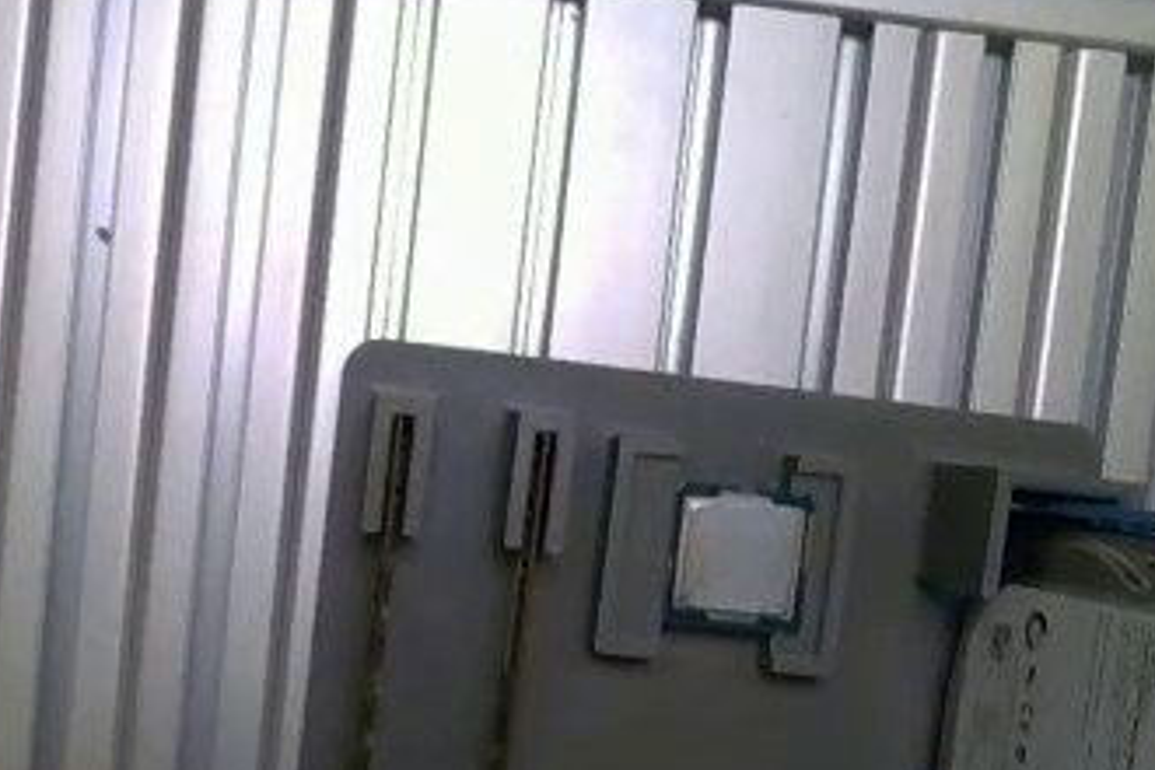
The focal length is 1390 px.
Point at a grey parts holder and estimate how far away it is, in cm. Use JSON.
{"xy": [530, 719], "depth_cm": 36.9}
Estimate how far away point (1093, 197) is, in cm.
37.4
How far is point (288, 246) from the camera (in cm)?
36.7
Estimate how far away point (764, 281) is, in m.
0.37
